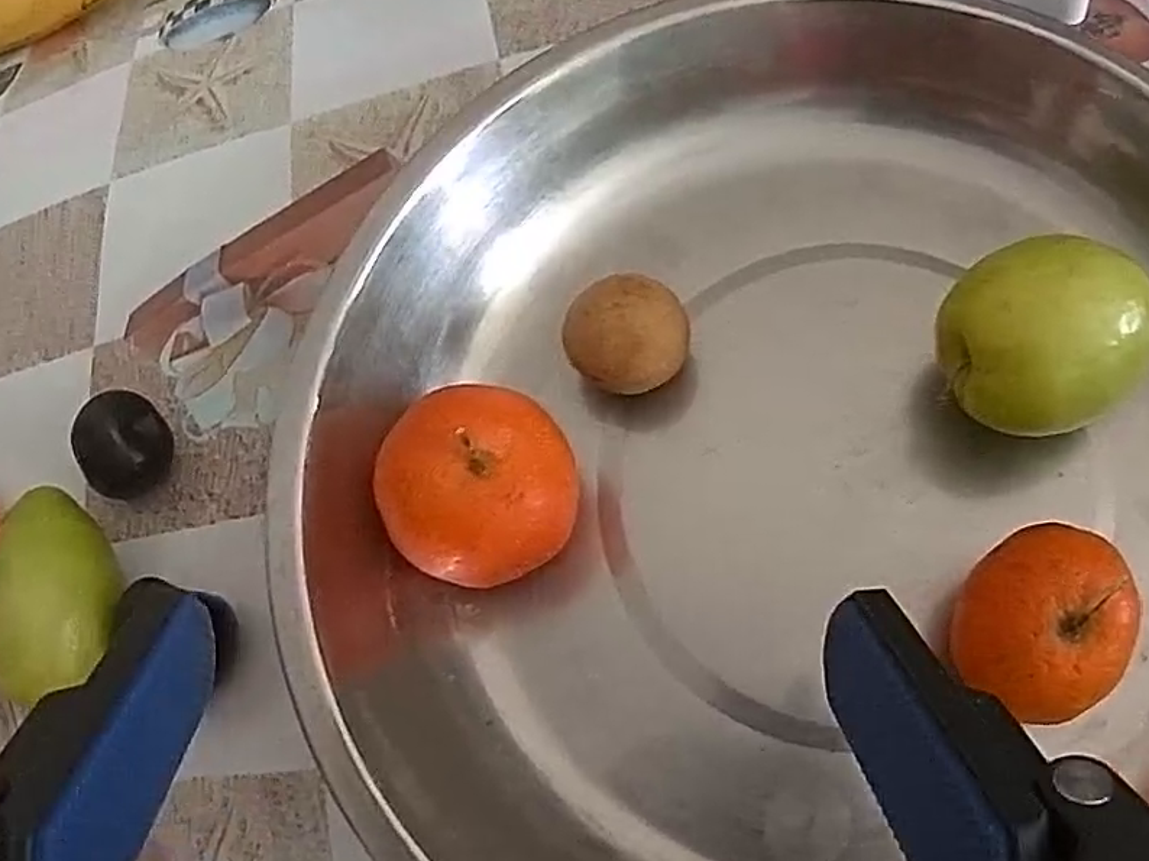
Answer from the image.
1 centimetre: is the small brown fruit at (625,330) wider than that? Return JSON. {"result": true}
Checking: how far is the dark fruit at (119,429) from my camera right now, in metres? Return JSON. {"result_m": 0.201}
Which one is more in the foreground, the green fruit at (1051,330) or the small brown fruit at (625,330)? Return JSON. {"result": "green fruit"}
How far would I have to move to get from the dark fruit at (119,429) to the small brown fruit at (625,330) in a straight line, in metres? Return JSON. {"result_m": 0.122}
